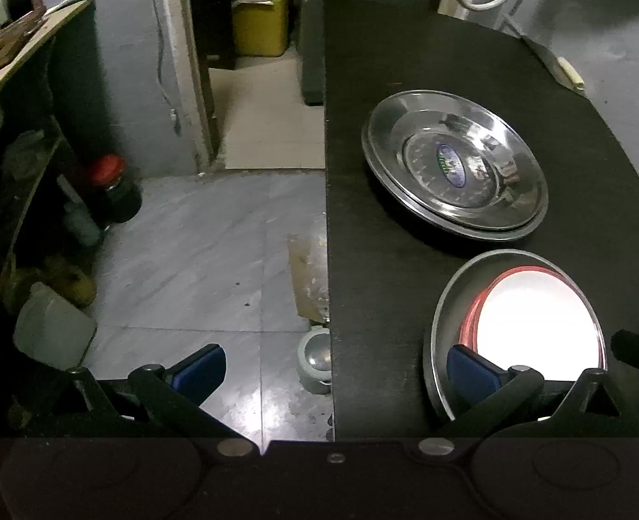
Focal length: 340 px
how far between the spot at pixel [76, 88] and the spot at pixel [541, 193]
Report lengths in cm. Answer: around 117.3 cm
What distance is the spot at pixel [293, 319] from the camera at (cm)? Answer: around 98.1 cm
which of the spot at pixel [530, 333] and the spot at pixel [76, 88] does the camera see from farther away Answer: the spot at pixel [76, 88]
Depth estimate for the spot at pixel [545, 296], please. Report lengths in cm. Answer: around 15.7 cm
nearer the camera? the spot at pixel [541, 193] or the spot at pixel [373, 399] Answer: the spot at pixel [373, 399]
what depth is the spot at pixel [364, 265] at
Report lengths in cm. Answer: around 22.9 cm
